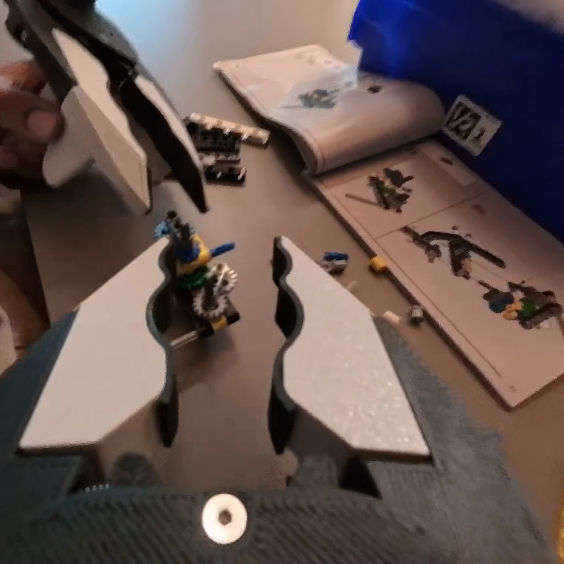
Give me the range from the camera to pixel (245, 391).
Its depth is about 19 cm.
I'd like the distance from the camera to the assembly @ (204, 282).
Approximately 18 cm.
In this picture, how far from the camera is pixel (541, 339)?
Looks like 24 cm.
